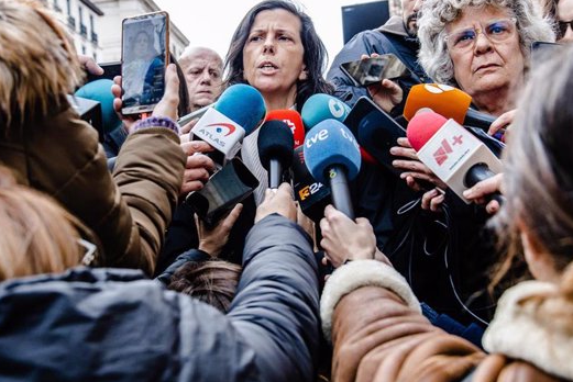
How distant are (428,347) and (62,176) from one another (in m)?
0.70

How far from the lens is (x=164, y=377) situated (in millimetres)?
826

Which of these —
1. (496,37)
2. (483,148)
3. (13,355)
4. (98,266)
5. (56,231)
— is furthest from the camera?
(496,37)

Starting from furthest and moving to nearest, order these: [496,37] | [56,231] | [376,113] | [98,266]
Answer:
[496,37] → [376,113] → [98,266] → [56,231]

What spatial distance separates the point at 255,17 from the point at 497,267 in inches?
75.9

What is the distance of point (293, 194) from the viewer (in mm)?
1930

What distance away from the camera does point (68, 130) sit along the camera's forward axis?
1131mm

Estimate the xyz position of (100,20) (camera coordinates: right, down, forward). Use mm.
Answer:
(-12299, -11320, 40951)

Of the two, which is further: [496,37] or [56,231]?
[496,37]

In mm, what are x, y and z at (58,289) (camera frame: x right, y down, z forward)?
(-286, 124, 780)

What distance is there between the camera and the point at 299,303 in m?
1.24

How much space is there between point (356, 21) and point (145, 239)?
3.35 metres

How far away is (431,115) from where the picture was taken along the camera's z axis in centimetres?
179

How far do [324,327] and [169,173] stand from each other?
517 millimetres

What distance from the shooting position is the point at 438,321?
1.76 m

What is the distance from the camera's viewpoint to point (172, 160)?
1.55 meters

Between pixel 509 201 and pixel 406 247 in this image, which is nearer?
pixel 509 201

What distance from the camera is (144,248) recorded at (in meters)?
1.35

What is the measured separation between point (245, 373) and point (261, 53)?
1958mm

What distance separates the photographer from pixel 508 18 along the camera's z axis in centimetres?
242

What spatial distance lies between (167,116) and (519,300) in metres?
1.09

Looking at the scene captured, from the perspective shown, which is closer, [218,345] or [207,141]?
[218,345]

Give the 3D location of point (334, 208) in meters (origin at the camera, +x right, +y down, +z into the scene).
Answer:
(0.13, 0.05, 1.72)
